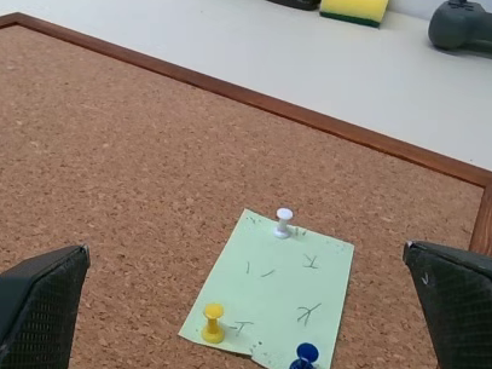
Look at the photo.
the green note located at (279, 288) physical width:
5 cm
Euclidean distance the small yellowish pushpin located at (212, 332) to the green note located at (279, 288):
4 cm
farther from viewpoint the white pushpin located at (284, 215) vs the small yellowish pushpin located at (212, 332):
the white pushpin
